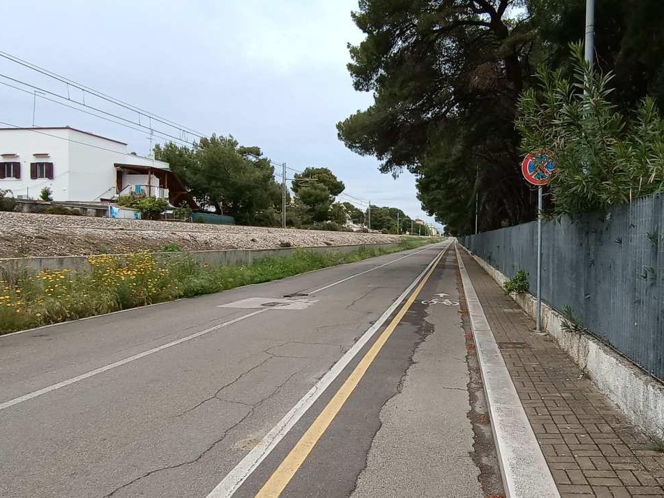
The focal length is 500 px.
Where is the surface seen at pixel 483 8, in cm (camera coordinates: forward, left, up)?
(1647, -524, 825)

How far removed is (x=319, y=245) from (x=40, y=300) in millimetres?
24052

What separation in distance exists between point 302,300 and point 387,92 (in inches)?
367

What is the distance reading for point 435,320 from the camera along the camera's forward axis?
1052 cm

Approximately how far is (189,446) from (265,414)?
0.87m

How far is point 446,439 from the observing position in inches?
164

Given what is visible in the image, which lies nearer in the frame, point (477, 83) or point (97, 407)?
point (97, 407)

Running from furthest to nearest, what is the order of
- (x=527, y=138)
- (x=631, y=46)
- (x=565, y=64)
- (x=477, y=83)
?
(x=477, y=83) > (x=565, y=64) > (x=631, y=46) > (x=527, y=138)

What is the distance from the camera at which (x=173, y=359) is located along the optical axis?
7.06m

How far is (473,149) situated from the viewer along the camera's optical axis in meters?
23.2

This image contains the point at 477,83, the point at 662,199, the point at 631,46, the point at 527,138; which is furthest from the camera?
the point at 477,83

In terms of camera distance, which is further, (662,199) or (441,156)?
(441,156)

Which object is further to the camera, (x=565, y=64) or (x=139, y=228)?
(x=139, y=228)

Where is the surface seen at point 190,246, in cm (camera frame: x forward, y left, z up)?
(2339, 624, 10)

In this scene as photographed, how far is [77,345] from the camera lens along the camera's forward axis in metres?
8.08

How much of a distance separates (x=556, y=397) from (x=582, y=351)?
4.26 feet

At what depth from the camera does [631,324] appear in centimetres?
455

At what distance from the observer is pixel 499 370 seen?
19.3ft

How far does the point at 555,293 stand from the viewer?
8055 mm

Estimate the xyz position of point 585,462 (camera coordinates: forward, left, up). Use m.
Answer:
(3.39, -1.84, -1.55)

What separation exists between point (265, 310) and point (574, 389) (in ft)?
25.4

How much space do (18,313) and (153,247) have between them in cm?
1050

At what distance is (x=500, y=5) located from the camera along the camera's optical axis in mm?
16411
